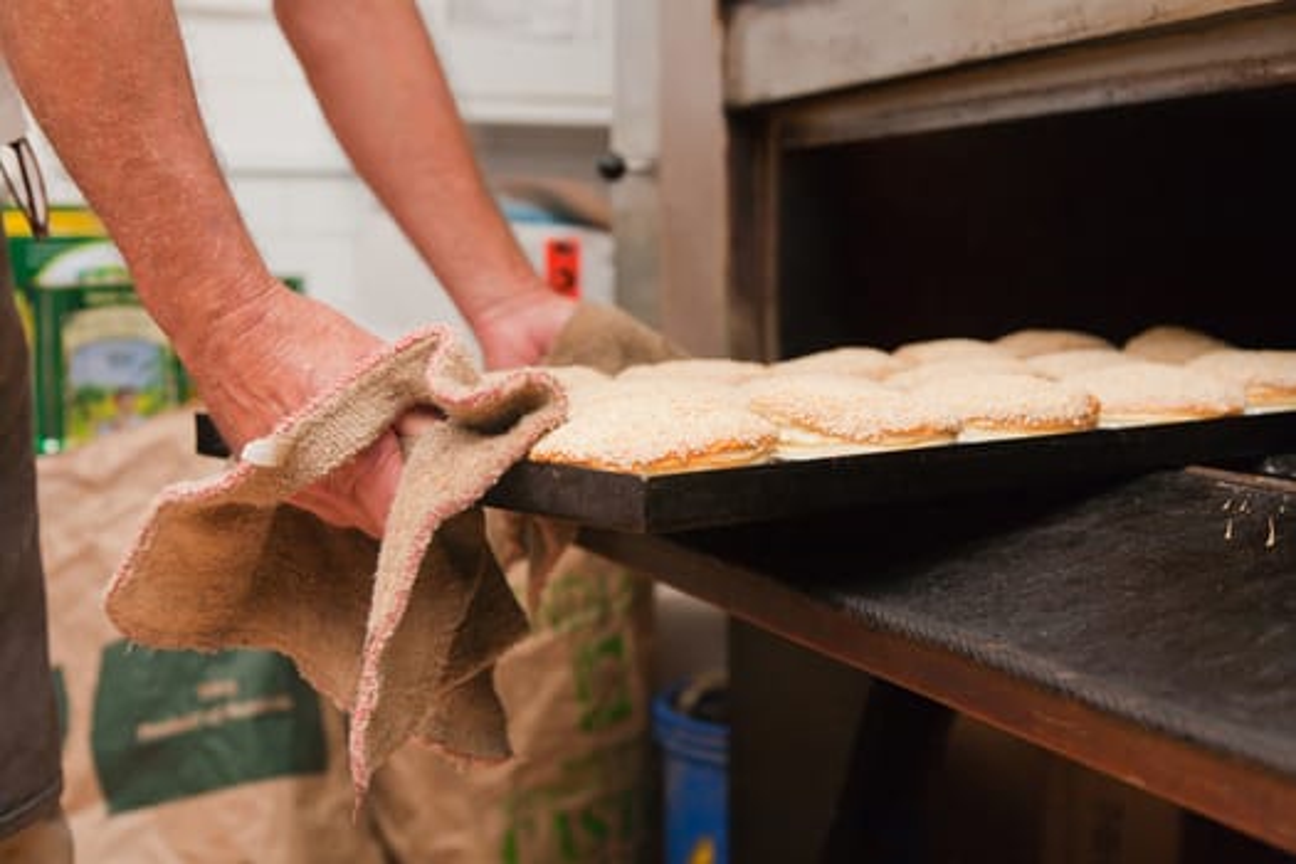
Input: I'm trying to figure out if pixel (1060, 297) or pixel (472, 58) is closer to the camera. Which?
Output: pixel (1060, 297)
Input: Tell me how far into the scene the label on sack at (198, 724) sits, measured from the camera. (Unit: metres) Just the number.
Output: 1.84
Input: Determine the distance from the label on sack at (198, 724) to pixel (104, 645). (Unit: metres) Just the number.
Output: 0.11
